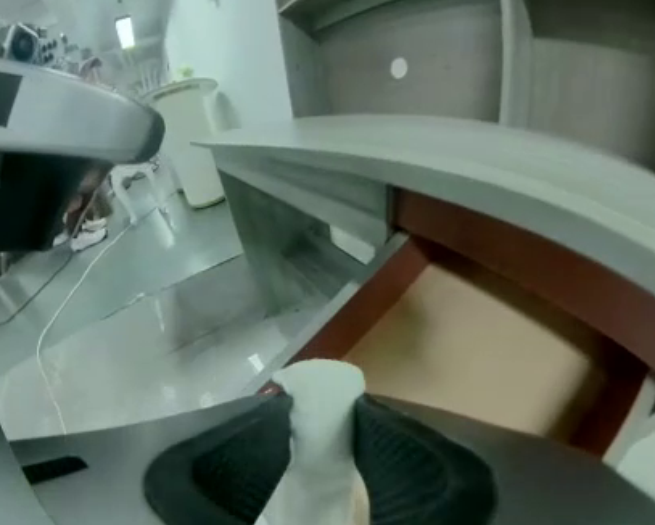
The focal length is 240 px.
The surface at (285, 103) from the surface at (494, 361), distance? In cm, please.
110 cm
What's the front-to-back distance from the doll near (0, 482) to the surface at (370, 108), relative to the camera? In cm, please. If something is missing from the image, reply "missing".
missing
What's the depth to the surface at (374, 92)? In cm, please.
58 cm
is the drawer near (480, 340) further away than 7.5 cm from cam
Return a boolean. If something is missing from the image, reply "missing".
true
